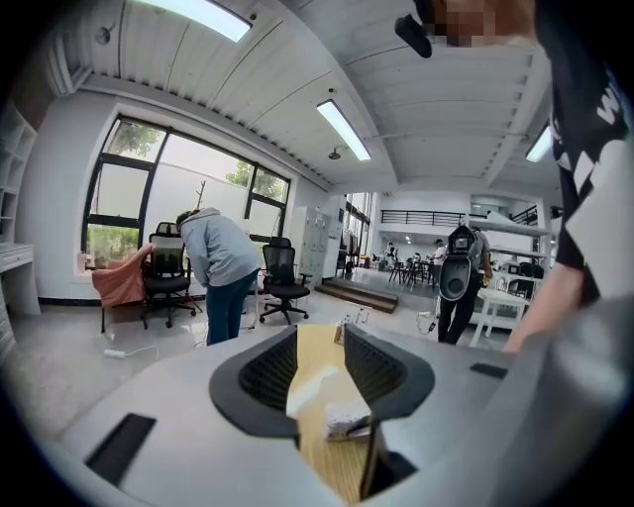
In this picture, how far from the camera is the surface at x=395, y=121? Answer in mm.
Around 1578 mm.
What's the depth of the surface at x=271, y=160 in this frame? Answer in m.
The depth is 2.696 m.
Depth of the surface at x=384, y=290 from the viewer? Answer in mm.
About 3360 mm from the camera.
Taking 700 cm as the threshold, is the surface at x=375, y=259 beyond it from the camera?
no
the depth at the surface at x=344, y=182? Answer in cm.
394.0 cm from the camera.
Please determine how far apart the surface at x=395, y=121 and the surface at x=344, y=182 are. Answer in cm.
Somewhere around 239.7 cm.
